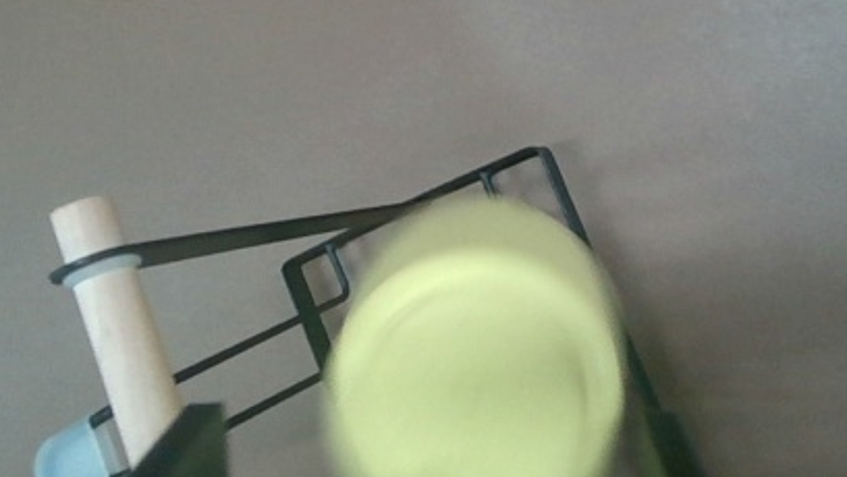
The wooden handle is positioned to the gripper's left.
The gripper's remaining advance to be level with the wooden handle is 0.3 inches.
